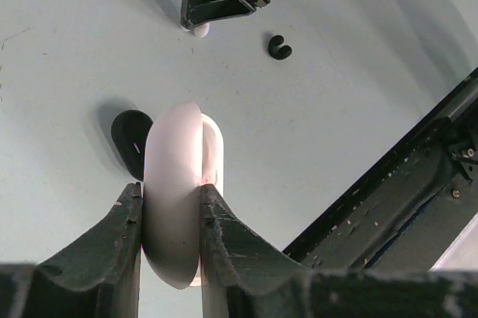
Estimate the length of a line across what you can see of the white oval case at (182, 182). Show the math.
Physical span ≈ 6.3 cm
Edge pixels: (177, 288), (186, 103)
Span in the image = √((186 - 177)² + (288 - 103)²) = 185 px
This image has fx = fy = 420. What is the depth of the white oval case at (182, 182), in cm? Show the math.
Depth = focal length × physical span / span in the image = 420 × 6.3 / 185 = 14.3 cm
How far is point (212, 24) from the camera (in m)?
0.431
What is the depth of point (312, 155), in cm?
45.2
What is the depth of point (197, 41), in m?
0.422
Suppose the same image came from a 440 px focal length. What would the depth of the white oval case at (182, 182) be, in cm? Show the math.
Depth = focal length × physical span / span in the image = 440 × 6.3 / 185 = 15.0 cm
